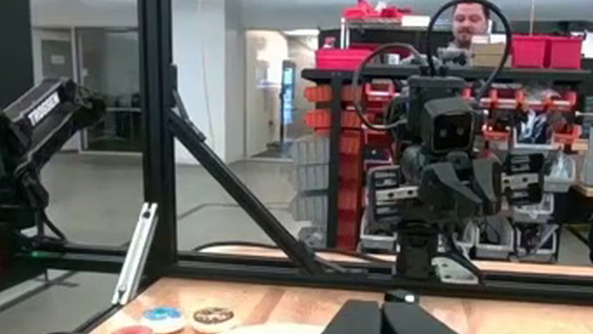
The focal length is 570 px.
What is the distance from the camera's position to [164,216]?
77.5 centimetres

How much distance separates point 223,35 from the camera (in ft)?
16.56

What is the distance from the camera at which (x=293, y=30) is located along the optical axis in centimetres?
502.3

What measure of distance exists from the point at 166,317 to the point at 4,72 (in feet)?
8.04

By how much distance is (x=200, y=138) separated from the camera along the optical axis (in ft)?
2.52

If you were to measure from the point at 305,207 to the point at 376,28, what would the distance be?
1044 millimetres

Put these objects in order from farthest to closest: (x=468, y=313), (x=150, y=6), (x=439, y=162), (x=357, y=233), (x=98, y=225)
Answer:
(x=98, y=225)
(x=357, y=233)
(x=150, y=6)
(x=468, y=313)
(x=439, y=162)

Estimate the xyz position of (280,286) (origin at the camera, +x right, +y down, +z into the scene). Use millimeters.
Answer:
(-21, 163, 760)

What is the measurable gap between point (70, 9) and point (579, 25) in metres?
4.14

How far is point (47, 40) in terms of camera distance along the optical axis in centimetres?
500.9

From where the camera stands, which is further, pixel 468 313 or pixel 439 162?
pixel 468 313

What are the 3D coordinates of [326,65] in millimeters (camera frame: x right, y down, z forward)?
(138, -461, 2634)

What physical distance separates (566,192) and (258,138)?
331.2 cm

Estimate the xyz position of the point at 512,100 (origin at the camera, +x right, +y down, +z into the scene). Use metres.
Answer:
(0.826, -0.254, 2.146)

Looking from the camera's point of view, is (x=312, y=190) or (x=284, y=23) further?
(x=284, y=23)

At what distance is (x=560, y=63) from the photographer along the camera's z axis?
2.10m

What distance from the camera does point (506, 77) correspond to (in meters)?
2.11

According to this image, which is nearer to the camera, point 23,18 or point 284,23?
point 23,18

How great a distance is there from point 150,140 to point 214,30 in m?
4.47

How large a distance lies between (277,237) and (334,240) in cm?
193.7

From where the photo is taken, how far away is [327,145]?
2.69m

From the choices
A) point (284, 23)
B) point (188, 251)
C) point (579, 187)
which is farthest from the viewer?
point (284, 23)

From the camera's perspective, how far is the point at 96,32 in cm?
495.2
